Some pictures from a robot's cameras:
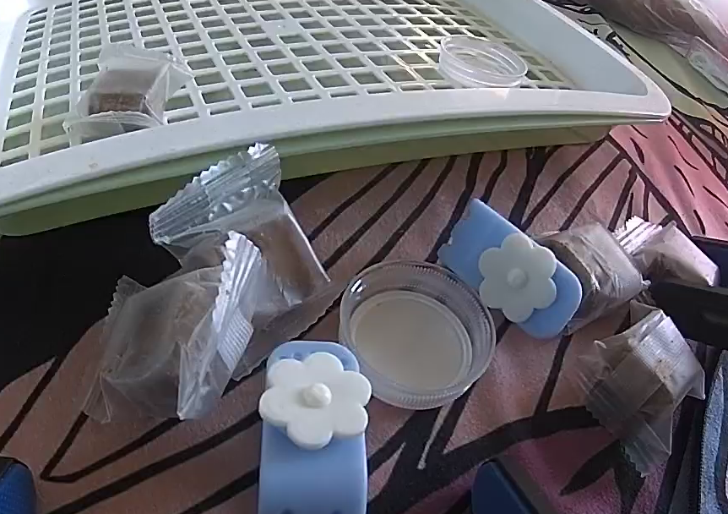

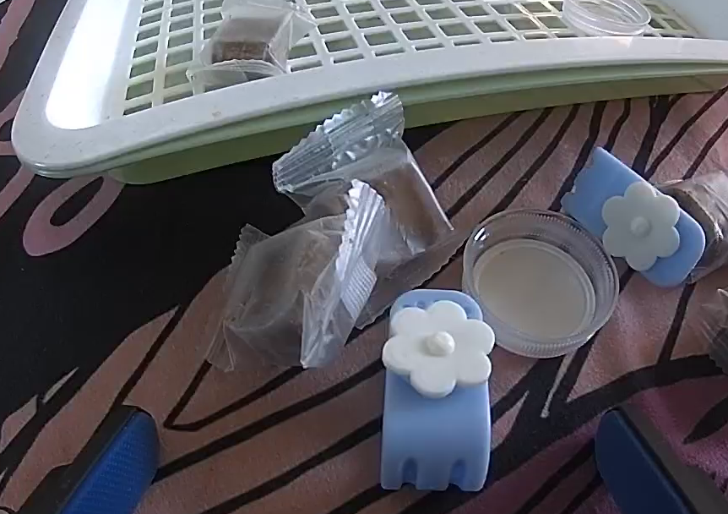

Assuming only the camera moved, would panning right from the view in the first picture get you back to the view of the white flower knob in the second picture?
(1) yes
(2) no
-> (2)
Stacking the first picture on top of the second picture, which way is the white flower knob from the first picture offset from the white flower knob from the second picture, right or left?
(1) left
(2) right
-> (1)
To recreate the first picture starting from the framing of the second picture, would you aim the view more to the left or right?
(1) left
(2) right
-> (2)
